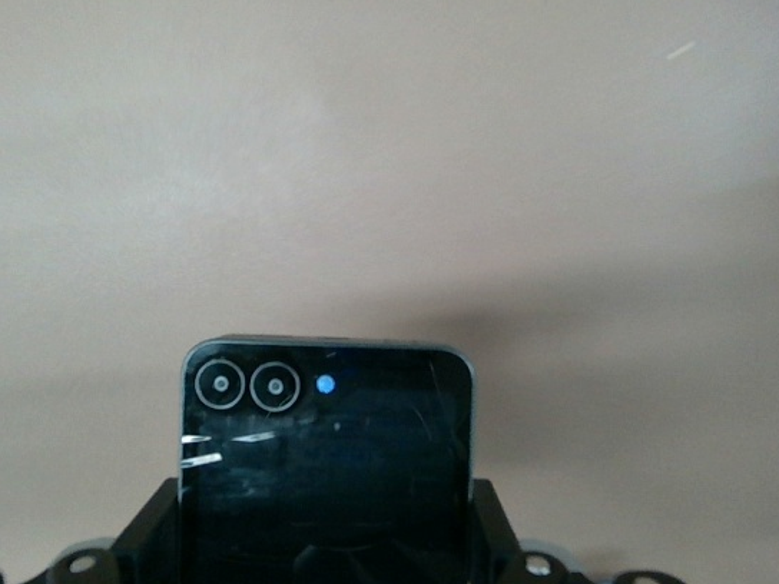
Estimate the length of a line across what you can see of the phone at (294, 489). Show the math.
Real size ≈ 7.3 cm
Edges: (179, 488), (470, 491)
Size in the image = √((470 - 179)² + (491 - 488)²) = 291 px
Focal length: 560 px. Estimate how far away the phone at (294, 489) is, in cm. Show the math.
Depth = focal length · real size / size in the image = 560 · 7.3 / 291 = 14.0 cm
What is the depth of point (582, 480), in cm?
33.0
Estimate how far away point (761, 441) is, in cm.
32.7
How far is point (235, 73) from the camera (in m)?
0.299
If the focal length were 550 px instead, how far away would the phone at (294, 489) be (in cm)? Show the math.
Depth = focal length · real size / size in the image = 550 · 7.3 / 291 = 13.8 cm
